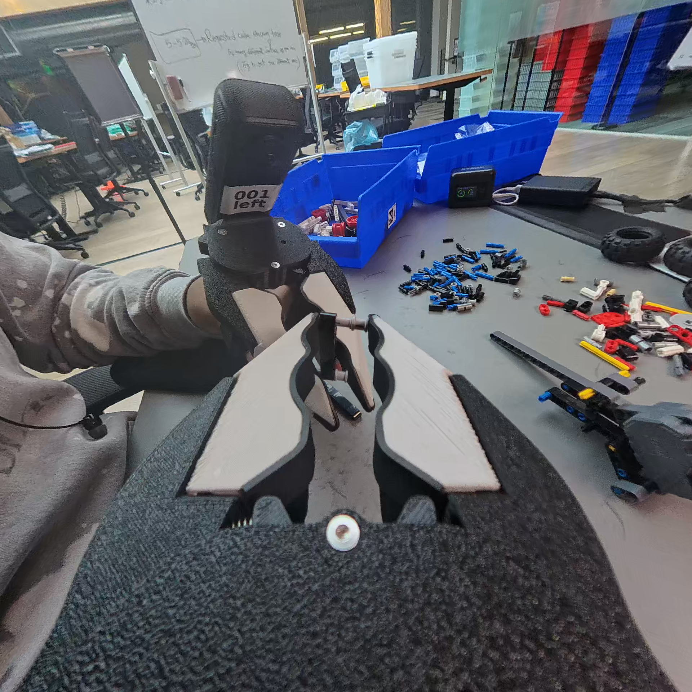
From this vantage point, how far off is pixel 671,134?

The camera is 283.5 cm from pixel 671,134.

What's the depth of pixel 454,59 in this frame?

461.4 cm, roughly.

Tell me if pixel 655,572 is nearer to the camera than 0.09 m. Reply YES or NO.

NO

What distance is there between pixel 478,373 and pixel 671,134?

Somewhere around 450.9 cm.

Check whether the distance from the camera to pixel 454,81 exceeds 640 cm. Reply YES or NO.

NO

